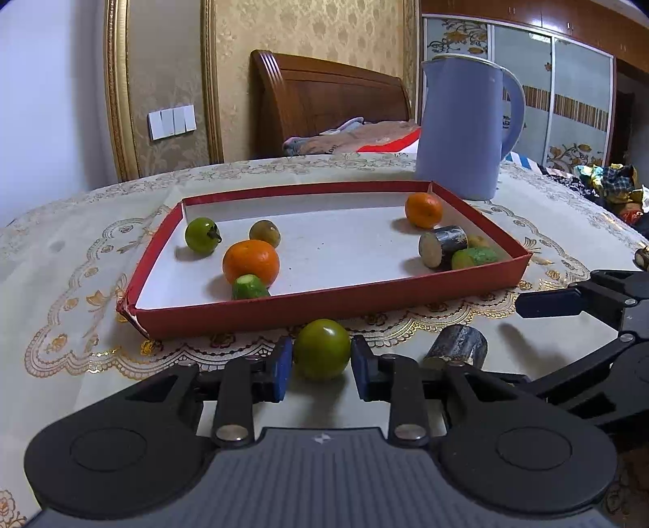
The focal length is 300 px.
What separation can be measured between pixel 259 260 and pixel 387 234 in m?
0.15

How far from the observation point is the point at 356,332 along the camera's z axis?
0.20 m

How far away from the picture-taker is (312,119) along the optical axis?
128.5cm

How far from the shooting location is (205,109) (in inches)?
35.12

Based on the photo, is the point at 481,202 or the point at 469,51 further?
the point at 469,51

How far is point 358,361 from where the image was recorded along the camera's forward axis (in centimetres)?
11.9

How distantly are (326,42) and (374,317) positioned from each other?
5.702 feet

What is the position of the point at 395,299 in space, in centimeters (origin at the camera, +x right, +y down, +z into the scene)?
(5.0, 2.0, 20.3)

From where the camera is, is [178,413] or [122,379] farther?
[122,379]

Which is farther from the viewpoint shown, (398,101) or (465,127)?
(398,101)

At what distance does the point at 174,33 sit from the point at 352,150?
76.7cm

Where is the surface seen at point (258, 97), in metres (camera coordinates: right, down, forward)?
(-0.267, -0.727, 1.115)

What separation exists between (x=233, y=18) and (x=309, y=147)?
0.64 meters

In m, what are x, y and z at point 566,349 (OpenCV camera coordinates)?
(0.188, 0.061, 0.171)

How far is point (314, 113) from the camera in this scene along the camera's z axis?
129.0 centimetres

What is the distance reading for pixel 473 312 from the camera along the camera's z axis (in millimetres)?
213

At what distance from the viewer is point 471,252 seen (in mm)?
225

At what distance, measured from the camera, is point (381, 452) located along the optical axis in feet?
0.18

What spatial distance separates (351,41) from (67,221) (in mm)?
1908

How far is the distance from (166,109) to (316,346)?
0.94 meters

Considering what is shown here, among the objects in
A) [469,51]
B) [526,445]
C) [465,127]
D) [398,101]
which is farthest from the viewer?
[469,51]

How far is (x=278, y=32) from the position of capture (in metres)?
1.06

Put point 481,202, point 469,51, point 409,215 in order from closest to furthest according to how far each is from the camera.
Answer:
1. point 409,215
2. point 481,202
3. point 469,51
